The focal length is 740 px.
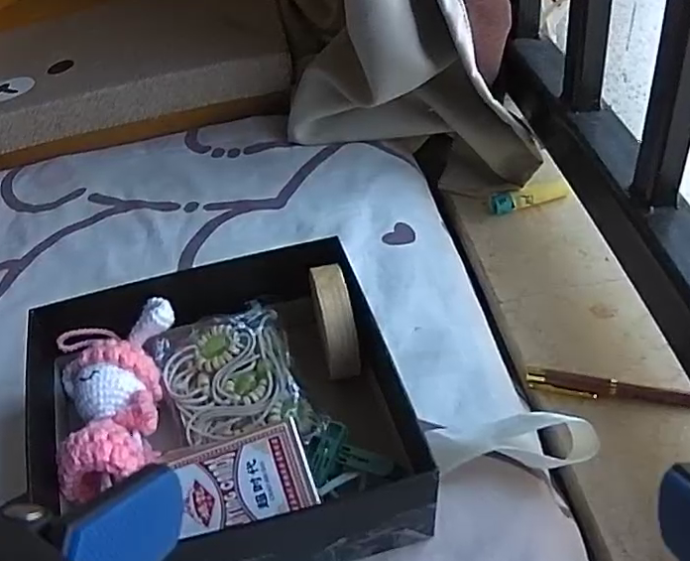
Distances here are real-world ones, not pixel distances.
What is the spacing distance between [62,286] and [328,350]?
24.0 cm

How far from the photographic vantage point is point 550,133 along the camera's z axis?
57.0 centimetres

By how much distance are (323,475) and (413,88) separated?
1.184 feet

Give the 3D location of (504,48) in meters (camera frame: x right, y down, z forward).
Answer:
(0.134, -0.200, 0.601)

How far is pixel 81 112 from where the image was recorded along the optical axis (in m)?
0.627

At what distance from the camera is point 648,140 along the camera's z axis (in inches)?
17.17

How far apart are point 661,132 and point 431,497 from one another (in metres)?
0.263

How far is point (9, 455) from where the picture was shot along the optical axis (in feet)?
1.385

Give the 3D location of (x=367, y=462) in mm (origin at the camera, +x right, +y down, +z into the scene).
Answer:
(10, 93, 369)

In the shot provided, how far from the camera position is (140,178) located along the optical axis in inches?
24.60

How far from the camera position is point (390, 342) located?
47.4 cm

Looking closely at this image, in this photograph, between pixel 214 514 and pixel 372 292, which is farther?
pixel 372 292

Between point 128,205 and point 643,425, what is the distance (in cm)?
43.8

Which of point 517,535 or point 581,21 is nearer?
point 517,535

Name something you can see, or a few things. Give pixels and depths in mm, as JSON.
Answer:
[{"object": "red card box", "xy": [243, 479], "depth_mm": 350}, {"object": "bare wooden ledge", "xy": [570, 295], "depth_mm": 558}, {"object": "pen", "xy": [620, 391], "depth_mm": 481}, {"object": "white strap", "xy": [516, 434], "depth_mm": 397}]

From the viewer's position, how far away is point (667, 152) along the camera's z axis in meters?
0.425

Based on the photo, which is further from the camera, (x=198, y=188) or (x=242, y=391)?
(x=198, y=188)

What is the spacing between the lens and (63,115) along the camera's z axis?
0.625 metres
